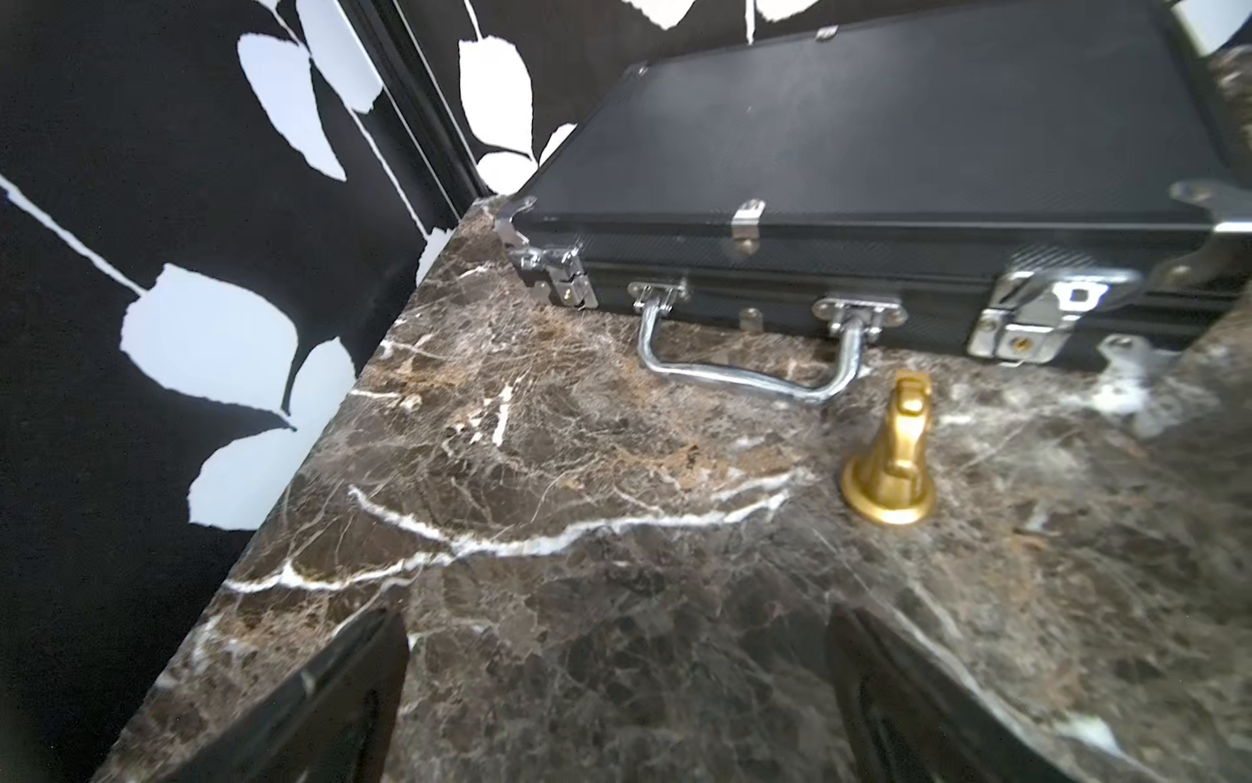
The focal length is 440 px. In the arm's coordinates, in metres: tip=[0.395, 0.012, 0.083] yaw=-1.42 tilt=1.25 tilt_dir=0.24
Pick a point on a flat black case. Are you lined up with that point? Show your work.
Flat black case: pixel (879, 148)
Spot straight below the gripper: (670, 697)
Offset right in the picture ≈ 0.121 m
Offset up in the picture ≈ 0.170 m
Picture right, in the arm's axes = (cos(yaw), sin(yaw)) = (cos(-1.42), sin(-1.42)) = (0.150, -0.989)
Picture up, in the arm's axes = (-sin(yaw), cos(yaw)) = (0.989, 0.150)
Move = offset right × picture right + offset up × picture up = 0.121 × (0.150, -0.989) + 0.170 × (0.989, 0.150) = (0.186, -0.094) m
Target = tip + move = (0.395, 0.012) + (0.186, -0.094) = (0.581, -0.082) m
Distance to move = √(0.186² + (-0.094)²) = 0.208 m
Lined up (within 0.02 m)? 0.208 ≥ 0.02, so no
